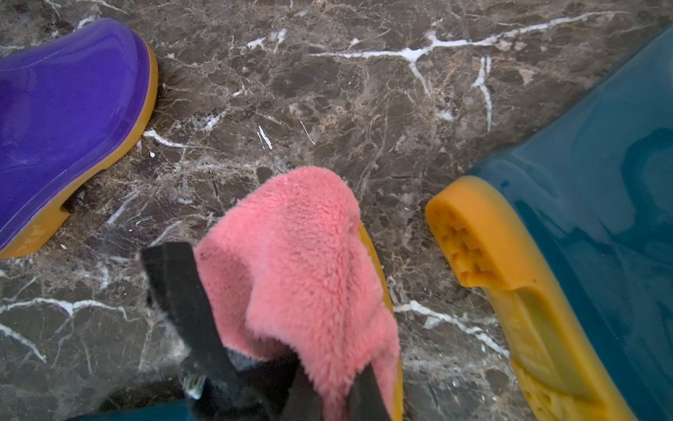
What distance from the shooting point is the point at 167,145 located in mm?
240

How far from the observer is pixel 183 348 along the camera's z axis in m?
0.206

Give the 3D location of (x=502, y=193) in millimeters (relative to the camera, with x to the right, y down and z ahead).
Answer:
(105, -9, 147)

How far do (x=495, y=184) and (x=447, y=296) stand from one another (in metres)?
0.091

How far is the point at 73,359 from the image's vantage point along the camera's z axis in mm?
215

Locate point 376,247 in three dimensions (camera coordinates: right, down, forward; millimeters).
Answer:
(36, 31, 203)

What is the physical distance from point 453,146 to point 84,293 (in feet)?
1.209

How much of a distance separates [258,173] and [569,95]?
287 millimetres

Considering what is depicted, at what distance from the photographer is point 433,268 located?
196 millimetres

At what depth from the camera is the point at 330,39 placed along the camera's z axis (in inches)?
9.44

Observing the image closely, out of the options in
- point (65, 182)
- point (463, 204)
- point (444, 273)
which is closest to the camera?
point (463, 204)

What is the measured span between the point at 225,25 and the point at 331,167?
194mm

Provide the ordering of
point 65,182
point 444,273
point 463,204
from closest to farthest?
point 463,204 → point 444,273 → point 65,182

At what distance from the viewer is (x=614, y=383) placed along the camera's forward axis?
113 mm

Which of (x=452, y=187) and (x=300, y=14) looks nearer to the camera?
(x=452, y=187)

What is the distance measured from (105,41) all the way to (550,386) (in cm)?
41.7

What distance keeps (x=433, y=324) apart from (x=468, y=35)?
0.249 meters

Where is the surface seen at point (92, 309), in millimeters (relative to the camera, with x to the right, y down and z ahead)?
(-228, 88, 220)

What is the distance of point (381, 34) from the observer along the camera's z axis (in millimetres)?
235

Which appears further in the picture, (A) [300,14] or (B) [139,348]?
(A) [300,14]

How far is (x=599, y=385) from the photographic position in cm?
11.3

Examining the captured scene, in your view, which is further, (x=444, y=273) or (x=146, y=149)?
(x=146, y=149)

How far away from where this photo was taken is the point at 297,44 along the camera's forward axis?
0.796 feet
